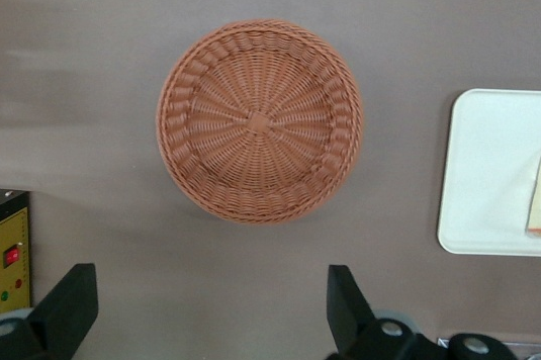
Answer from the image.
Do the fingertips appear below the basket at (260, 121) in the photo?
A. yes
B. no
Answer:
A
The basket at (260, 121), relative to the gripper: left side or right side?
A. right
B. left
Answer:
A
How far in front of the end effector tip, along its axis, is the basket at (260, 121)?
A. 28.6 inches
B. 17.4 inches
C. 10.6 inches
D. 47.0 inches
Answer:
B
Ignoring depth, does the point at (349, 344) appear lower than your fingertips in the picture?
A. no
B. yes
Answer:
B
